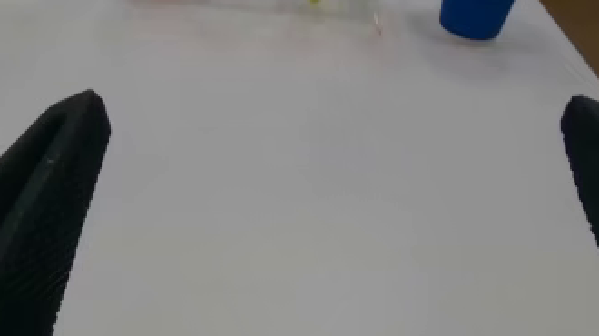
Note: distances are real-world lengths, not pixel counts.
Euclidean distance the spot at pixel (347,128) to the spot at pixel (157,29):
0.204 meters.
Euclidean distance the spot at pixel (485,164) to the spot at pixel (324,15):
0.239 meters.
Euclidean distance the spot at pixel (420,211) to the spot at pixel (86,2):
0.372 meters.
